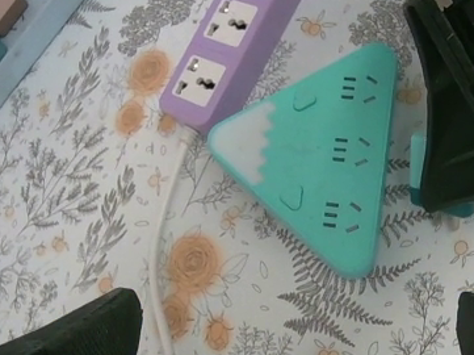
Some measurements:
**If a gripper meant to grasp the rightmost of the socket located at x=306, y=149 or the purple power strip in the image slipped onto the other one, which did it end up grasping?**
The purple power strip.

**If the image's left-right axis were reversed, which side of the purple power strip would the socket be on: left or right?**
Left.

